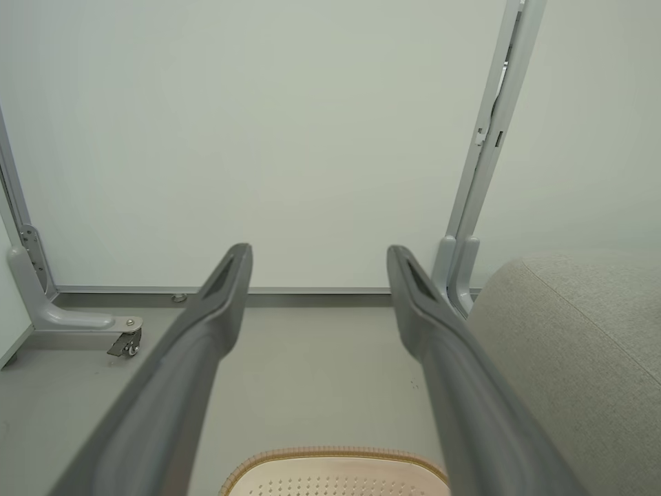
- What distance separates the point at (248, 61) from the camera in m? Round it. Tell me briefly.
- About 0.60 m.
- Which of the point at (3, 253) and the point at (632, 143) is at the greater distance from the camera? Answer in a sentence.
- The farther one is the point at (632, 143).
- What's the depth to the point at (138, 173) in m? Round it. Tell me briefly.
- About 0.66 m from the camera.
- Find the real distance, not the image one, between the point at (107, 204) and the point at (138, 173). Give it in m. Round it. Tell me briefly.
- Roughly 0.10 m.
- How far off is the point at (394, 130) from whoever took this picture in m? Round it. Tell me briefly.
- About 0.71 m.
